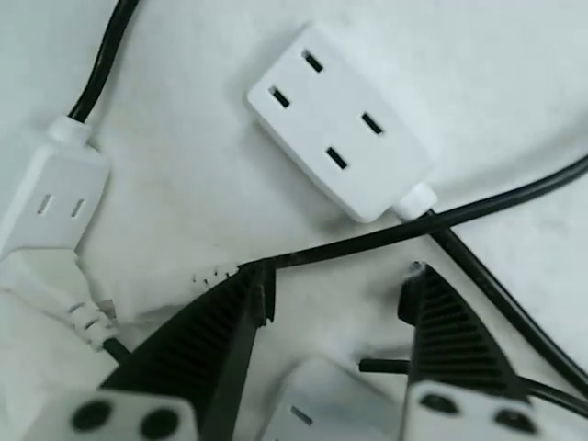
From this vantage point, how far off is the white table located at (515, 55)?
112 mm
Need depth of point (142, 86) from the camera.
137 mm
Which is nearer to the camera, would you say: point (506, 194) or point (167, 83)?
point (506, 194)
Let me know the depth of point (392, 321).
127 mm
